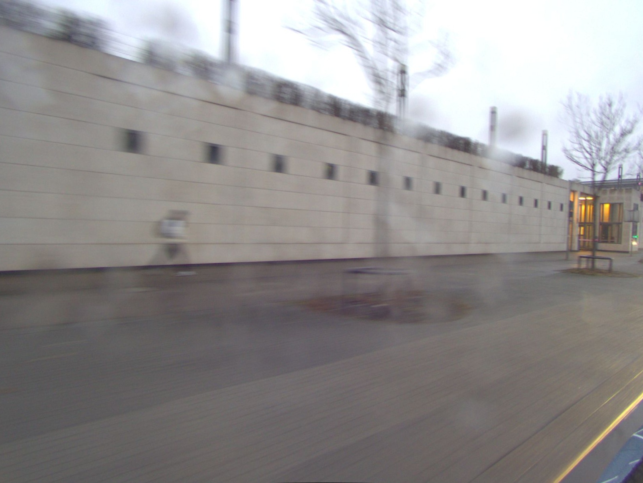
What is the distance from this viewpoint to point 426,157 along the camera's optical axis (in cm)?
1924

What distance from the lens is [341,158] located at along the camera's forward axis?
1580 cm

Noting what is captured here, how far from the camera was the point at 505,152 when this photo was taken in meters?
25.4

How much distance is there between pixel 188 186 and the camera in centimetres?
1195

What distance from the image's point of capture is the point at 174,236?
10.2 metres

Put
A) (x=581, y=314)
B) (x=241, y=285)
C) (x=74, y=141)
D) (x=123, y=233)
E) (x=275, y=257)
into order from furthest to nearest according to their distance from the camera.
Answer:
(x=275, y=257), (x=123, y=233), (x=74, y=141), (x=241, y=285), (x=581, y=314)

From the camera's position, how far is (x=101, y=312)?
10524mm

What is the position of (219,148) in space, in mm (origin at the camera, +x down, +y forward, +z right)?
(-2795, 12532, -3210)

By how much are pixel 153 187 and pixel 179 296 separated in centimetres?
500

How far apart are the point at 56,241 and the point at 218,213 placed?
4.34 meters

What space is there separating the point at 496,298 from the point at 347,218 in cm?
824

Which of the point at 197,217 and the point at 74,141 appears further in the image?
the point at 197,217

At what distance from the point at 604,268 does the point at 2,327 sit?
2087 centimetres

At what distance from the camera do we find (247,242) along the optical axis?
1325cm

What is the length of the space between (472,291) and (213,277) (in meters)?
6.39

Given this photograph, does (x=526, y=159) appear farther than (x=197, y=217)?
Yes

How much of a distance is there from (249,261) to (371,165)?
6856 mm

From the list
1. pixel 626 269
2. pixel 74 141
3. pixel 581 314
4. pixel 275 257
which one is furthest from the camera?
pixel 626 269

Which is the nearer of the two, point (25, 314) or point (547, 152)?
point (25, 314)

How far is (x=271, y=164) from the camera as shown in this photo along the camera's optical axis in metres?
13.7

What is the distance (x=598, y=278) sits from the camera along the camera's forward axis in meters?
13.2

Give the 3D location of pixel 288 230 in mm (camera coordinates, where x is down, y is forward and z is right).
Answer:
(-374, 14320, -1172)

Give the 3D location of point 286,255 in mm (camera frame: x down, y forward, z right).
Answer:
(477, 14279, -1261)
